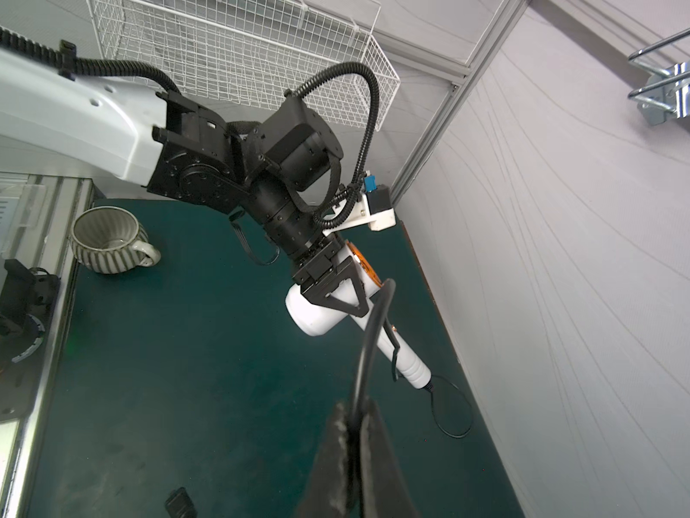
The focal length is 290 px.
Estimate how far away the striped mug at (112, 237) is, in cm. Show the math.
Actual span: about 10.9 cm
Endpoints: (106, 206), (120, 271)
Span in the image = sqrt((120 - 106)^2 + (271 - 206)^2) = 66 px
Depth = focal length * actual span / span in the image = 290 * 10.9 / 66 = 47.9 cm
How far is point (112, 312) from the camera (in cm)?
49.0
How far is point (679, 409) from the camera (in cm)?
39.2
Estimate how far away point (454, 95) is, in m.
0.67
